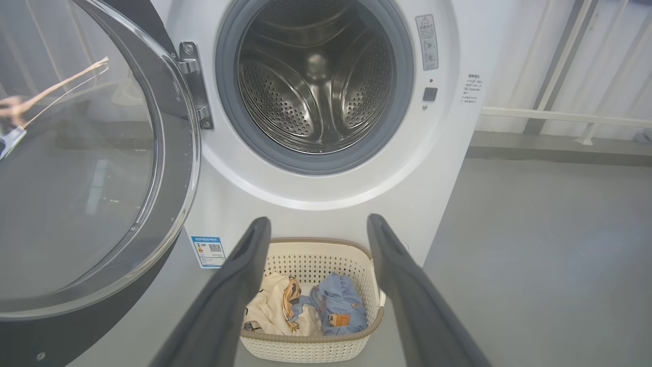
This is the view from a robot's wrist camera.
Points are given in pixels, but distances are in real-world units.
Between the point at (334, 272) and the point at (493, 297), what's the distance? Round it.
16 in
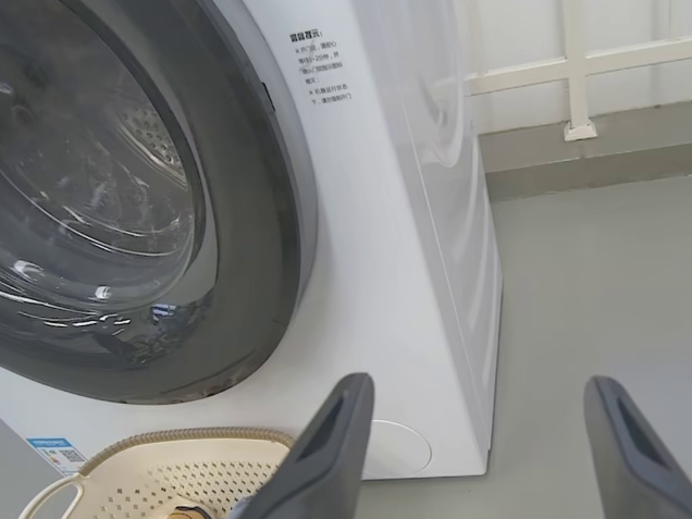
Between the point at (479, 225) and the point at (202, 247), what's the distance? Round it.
14 in
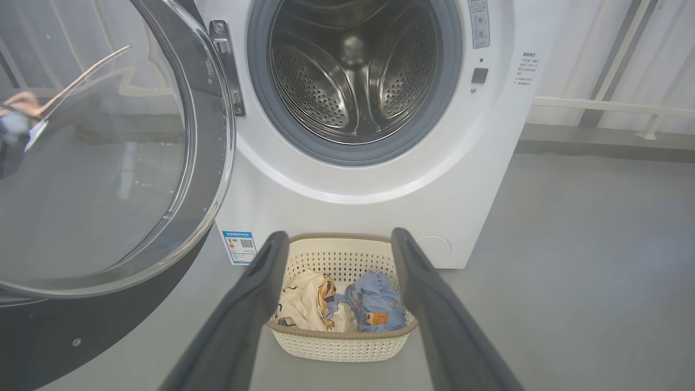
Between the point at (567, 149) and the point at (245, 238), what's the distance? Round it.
58 in
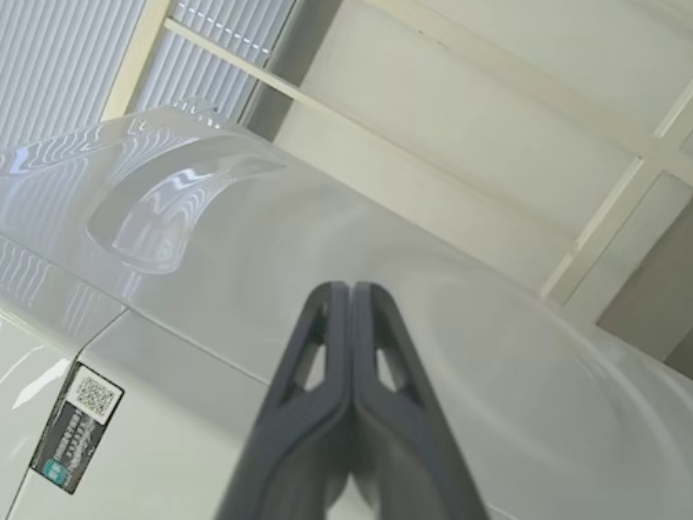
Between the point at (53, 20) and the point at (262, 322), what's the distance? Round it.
40 in
